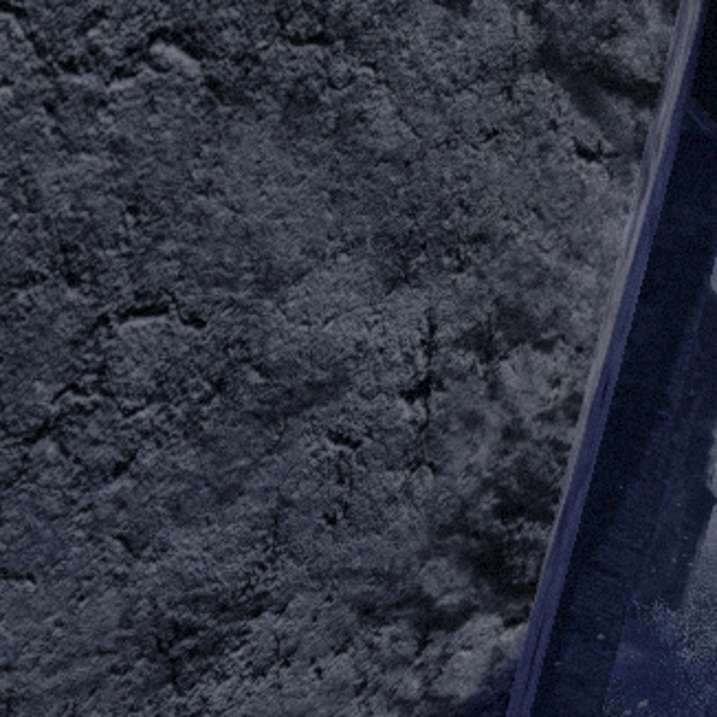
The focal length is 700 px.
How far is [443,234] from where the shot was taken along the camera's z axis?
1321mm

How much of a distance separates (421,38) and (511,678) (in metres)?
1.44

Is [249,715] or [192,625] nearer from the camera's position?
[192,625]

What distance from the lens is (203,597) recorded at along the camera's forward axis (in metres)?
1.32

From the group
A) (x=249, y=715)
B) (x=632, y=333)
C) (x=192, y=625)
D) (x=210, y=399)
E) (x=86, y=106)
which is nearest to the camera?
(x=86, y=106)

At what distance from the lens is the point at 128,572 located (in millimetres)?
1255

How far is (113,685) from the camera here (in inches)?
51.1

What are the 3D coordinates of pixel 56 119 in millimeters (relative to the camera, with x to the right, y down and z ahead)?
(-401, -333, 1032)

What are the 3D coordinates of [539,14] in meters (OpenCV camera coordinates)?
(0.36, -0.68, 1.28)

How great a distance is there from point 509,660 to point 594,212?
1064mm

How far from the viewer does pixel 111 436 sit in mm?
1183

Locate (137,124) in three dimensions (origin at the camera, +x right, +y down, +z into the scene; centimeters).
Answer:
(-31, -35, 107)

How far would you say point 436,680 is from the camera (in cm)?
161

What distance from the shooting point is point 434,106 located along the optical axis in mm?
1243

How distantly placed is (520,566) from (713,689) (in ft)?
30.5

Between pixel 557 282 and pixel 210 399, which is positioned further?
pixel 557 282

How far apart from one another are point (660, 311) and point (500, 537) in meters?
6.12

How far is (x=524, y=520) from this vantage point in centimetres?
160

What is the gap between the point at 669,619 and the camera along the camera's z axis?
35.9 ft

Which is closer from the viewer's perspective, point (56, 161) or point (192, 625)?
point (56, 161)

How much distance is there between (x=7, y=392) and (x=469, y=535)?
0.91m

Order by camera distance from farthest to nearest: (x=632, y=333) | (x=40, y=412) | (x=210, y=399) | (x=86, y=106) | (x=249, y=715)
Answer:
(x=632, y=333) → (x=249, y=715) → (x=210, y=399) → (x=40, y=412) → (x=86, y=106)

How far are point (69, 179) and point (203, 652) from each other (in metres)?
0.82
